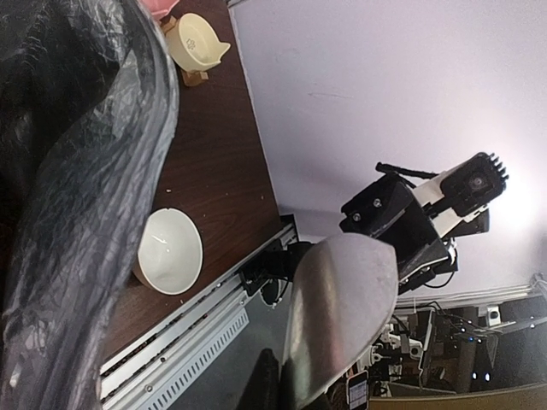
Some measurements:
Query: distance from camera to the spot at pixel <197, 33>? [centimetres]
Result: 50.2
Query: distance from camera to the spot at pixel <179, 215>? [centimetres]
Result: 38.8
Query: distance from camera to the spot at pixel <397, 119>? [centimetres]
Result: 66.7
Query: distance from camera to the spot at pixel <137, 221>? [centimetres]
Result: 8.3
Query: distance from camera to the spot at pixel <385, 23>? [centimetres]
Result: 60.5
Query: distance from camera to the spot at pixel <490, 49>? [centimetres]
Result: 51.3
